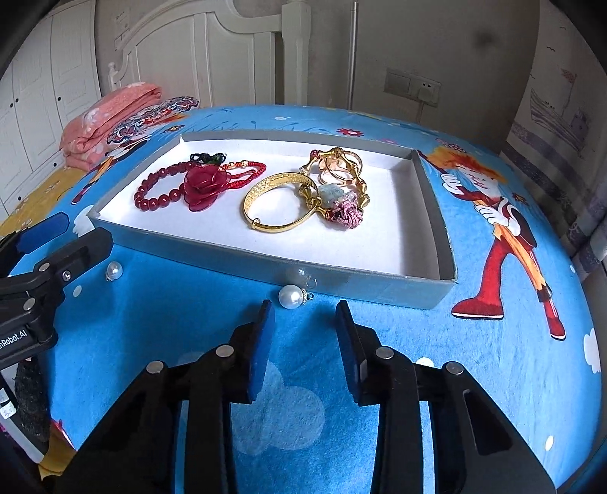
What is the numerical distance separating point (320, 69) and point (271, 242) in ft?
2.484

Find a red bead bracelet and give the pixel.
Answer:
[156,194]

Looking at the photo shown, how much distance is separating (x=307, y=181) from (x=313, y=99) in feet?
2.308

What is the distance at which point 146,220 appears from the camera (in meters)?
0.181

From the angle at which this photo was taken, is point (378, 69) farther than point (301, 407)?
Yes

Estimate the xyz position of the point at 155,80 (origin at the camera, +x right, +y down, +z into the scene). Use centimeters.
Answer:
(-79.4, -90.3, 79.9)

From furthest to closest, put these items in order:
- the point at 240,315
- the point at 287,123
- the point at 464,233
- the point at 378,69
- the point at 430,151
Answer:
the point at 378,69, the point at 287,123, the point at 430,151, the point at 464,233, the point at 240,315

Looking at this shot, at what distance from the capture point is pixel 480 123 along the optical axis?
0.500 m

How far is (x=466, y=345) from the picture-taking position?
112 millimetres

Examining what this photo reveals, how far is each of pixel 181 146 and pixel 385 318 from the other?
11.84 inches

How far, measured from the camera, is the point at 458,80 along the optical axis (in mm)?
447

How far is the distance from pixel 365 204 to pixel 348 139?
0.090 meters

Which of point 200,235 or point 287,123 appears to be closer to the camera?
point 200,235

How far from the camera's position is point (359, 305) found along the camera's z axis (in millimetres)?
134

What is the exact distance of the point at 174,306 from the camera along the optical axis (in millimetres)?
129

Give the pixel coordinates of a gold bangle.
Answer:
(281, 207)

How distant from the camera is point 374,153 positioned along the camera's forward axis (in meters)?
0.227

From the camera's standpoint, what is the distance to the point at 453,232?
17.8 centimetres

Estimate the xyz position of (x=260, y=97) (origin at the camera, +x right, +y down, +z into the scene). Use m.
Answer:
(-0.166, -0.575, 0.728)

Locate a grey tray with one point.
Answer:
(379,285)
